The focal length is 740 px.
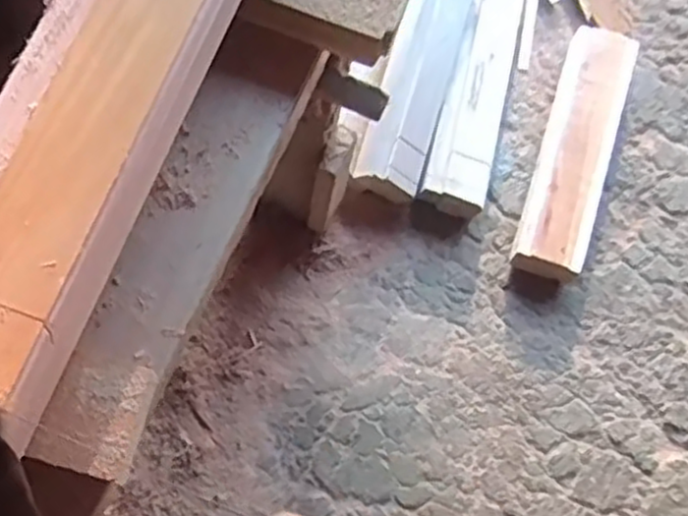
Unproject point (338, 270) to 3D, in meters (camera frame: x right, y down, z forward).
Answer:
(-0.017, 0.029, 1.309)

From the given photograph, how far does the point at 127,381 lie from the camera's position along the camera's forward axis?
1.592ft

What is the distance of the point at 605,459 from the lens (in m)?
1.243

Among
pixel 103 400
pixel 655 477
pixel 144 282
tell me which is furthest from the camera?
pixel 655 477

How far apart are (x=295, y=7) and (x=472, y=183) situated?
2.611 feet

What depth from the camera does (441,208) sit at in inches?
52.80

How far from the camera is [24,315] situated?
437 mm

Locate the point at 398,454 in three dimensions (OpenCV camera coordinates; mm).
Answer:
(85, 328, 1210)

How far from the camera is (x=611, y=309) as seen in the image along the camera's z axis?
4.443ft

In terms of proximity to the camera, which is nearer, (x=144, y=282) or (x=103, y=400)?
(x=103, y=400)

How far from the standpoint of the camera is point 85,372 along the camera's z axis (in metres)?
0.482

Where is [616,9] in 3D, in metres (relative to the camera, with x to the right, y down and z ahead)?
(0.502, -0.456, 1.582)

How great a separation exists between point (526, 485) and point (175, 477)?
568 millimetres

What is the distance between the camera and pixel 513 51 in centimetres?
148.7

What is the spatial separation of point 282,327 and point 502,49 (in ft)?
2.159

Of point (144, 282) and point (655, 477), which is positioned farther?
point (655, 477)

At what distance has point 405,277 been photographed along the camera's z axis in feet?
4.385

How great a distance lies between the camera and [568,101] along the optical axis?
144.8cm

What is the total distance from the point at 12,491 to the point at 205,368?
826 mm

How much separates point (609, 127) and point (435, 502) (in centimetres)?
73.2

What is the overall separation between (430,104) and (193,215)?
856 mm

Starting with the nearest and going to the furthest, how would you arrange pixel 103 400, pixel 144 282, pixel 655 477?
1. pixel 103 400
2. pixel 144 282
3. pixel 655 477
